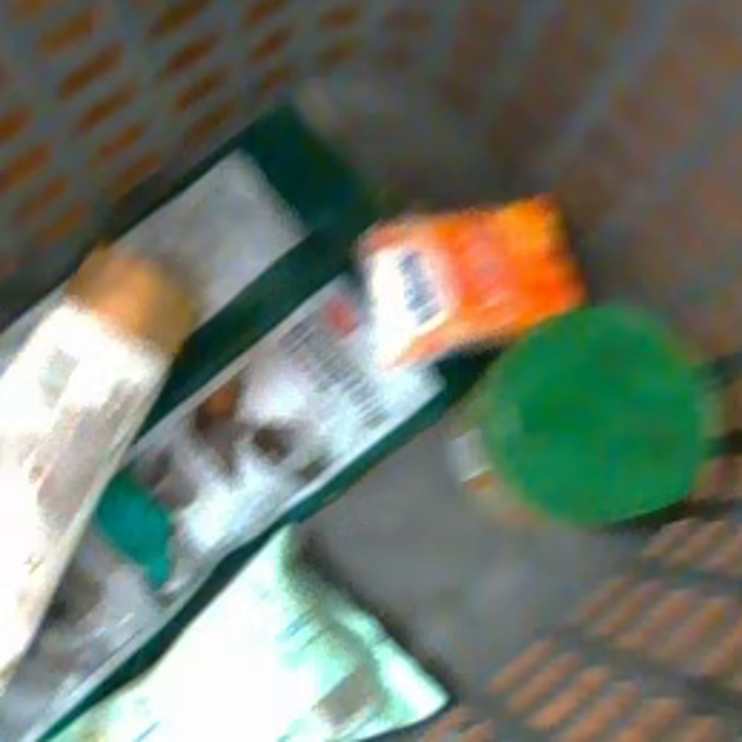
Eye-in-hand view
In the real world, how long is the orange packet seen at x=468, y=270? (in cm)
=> Roughly 7.6 cm.
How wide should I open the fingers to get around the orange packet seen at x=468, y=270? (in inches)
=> Best guess: 2.0 in.
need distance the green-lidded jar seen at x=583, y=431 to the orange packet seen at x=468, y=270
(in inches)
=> Around 3.2 in.
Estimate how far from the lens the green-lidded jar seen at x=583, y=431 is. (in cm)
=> I'd say 28.6 cm.
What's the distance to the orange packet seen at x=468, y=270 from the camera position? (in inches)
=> Looks like 13.5 in.
